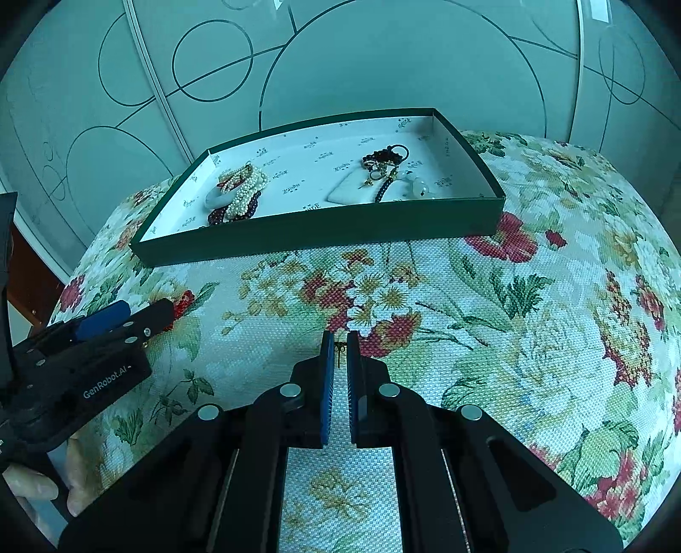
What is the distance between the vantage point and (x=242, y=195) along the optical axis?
0.24 meters

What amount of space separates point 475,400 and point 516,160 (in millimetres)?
274

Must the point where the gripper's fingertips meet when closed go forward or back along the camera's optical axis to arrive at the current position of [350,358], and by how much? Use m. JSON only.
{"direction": "back", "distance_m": 0.031}

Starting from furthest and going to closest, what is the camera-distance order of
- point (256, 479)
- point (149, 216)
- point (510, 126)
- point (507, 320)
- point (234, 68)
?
point (510, 126)
point (234, 68)
point (149, 216)
point (507, 320)
point (256, 479)

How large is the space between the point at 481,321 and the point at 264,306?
13.6cm

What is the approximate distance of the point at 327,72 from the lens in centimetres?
29.4

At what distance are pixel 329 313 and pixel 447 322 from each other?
70 millimetres

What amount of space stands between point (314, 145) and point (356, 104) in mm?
103

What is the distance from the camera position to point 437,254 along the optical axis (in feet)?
0.56

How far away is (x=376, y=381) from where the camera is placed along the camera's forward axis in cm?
8.6

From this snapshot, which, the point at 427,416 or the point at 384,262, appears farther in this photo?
the point at 384,262

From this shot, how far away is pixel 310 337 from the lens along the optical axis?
0.486 ft

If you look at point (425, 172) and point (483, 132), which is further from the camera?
point (483, 132)

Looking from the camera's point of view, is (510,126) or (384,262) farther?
(510,126)

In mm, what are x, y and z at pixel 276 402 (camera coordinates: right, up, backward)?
(-20, -39, -72)

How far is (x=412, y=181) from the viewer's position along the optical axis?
22.5 cm

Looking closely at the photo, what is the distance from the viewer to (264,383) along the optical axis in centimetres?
13.4

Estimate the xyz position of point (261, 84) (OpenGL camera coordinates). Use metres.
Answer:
(-0.120, 0.289, -0.309)

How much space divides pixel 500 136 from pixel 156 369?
464 mm

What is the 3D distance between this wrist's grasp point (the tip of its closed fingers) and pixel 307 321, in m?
0.03

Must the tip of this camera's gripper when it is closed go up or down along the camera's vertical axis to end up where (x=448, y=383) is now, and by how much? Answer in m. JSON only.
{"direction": "down", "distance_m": 0.019}

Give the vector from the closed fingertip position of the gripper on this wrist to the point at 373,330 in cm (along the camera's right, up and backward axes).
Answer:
(1.7, 0.5, -1.6)

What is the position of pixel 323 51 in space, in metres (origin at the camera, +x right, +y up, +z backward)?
(-0.025, 0.311, -0.268)

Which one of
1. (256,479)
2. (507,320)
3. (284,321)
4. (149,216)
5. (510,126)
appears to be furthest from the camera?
(510,126)

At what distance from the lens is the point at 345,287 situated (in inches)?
6.58

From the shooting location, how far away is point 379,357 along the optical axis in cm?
13.4

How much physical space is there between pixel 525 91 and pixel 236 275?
18.81 inches
